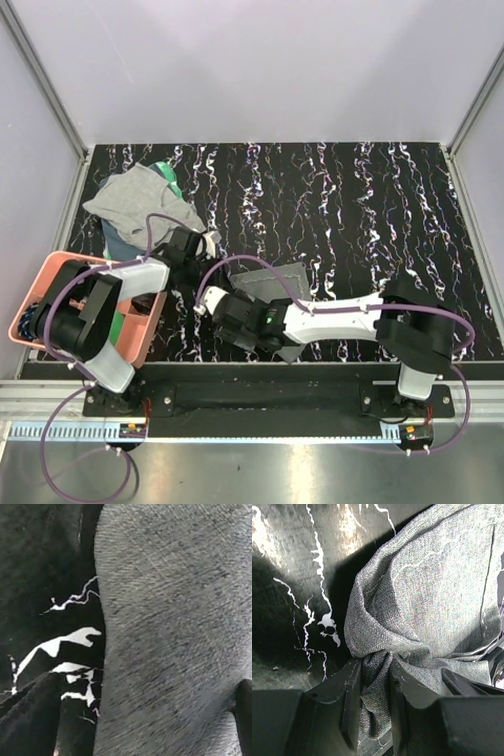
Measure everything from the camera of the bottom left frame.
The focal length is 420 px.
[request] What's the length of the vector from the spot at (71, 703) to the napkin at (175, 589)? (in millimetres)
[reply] Approximately 67 millimetres.
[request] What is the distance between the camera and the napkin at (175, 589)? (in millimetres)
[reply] Approximately 130 millimetres.
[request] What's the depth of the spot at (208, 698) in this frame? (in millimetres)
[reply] Approximately 138 millimetres.
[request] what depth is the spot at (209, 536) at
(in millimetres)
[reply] Approximately 126 millimetres.
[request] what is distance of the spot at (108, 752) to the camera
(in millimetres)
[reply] Approximately 142 millimetres.
